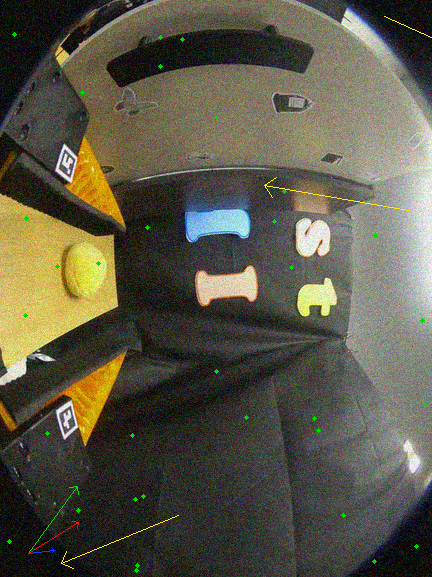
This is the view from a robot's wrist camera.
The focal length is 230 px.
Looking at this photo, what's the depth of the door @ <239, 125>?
19.4 cm
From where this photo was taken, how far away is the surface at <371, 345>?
91.4 cm
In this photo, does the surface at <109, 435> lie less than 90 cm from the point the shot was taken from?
yes
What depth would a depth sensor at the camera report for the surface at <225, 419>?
49.9 cm
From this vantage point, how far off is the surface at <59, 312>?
39.4 cm
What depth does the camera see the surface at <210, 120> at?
18.1 cm
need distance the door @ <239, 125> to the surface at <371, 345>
130.4 cm
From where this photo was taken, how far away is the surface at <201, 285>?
79.9 cm
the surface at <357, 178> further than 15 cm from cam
yes
